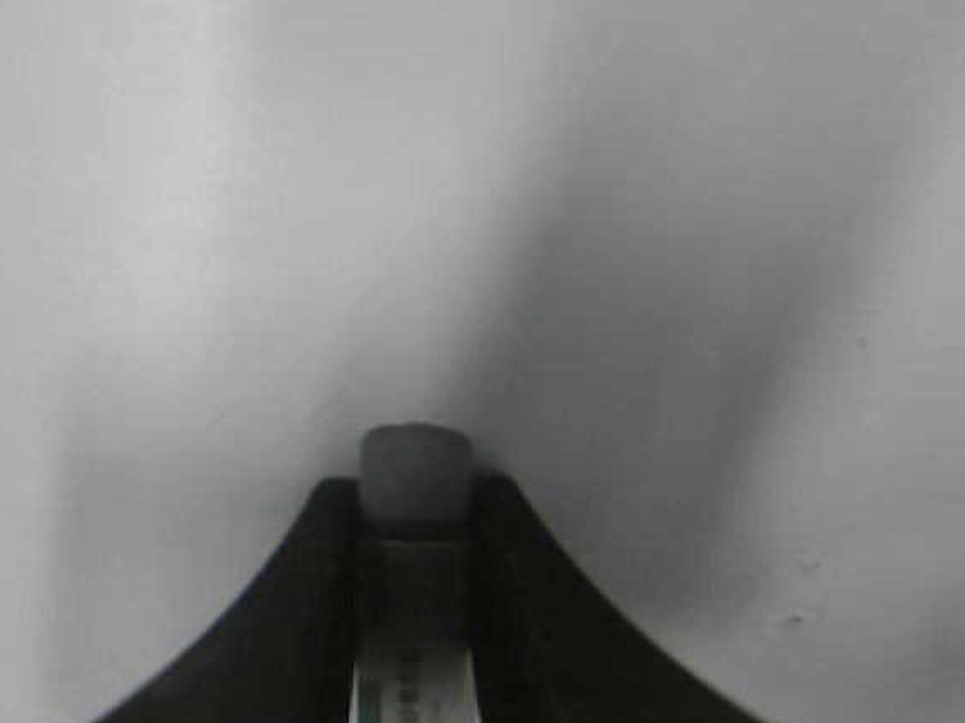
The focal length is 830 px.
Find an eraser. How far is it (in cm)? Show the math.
Pixel: (415, 464)
Edges: (358, 474), (474, 474)
Span in pixels = 474 - 358 = 116 px
Real span ≈ 1.5 cm
Depth = focal length · real span / span in pixels = 830 · 1.5 / 116 = 10.7 cm
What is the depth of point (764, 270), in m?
0.102
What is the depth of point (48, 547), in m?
0.116
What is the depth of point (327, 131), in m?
0.093
